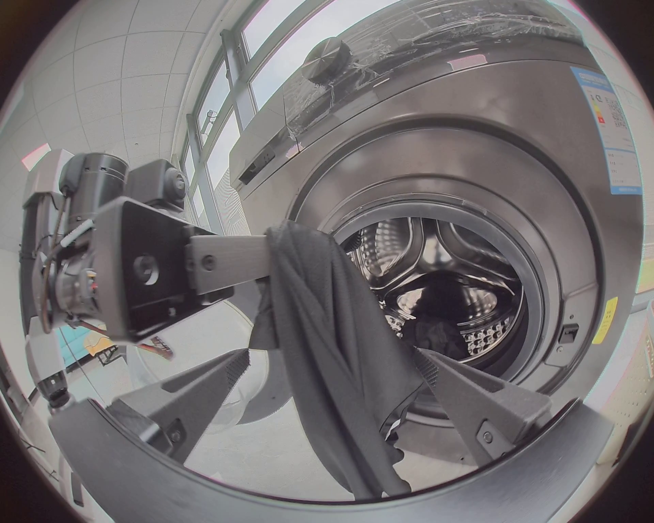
Question: i need the depth for the point at (x=208, y=120)
Answer: Around 148.5 centimeters.

Question: Please identify which of the point at (x=360, y=110) and the point at (x=192, y=295) is nearest the camera.
Answer: The point at (x=192, y=295).

Question: What's the depth to the point at (x=294, y=114)?
Answer: Around 17.9 centimeters.

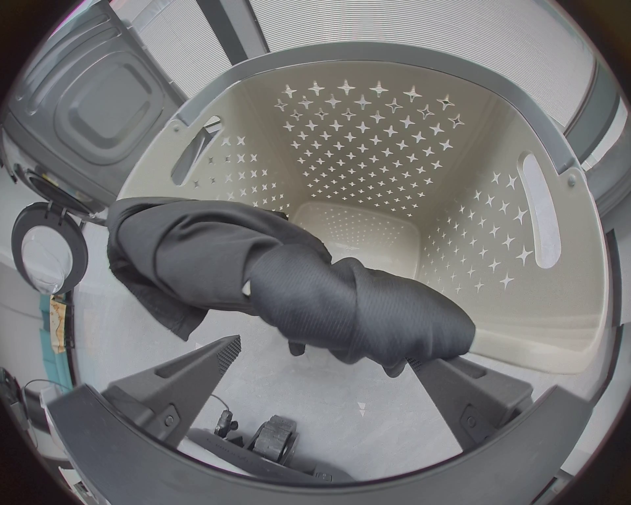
Question: i need the depth for the point at (x=346, y=385)
Answer: Around 32.3 centimeters.

Question: Please identify which of the point at (x=396, y=201) and the point at (x=162, y=258) is nearest the camera.
Answer: The point at (x=162, y=258).

Question: What's the depth to the point at (x=450, y=163)?
Answer: Around 19.8 centimeters.

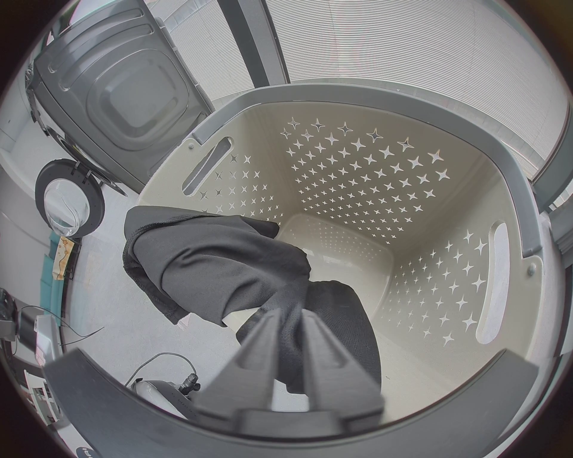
Question: i need the depth for the point at (x=279, y=159)
Answer: Around 30.1 centimeters.

Question: Please identify which of the point at (x=398, y=296) and the point at (x=382, y=226) is nearest the camera.
Answer: The point at (x=398, y=296).

Question: What's the depth to the point at (x=379, y=329)?
Answer: Around 24.8 centimeters.

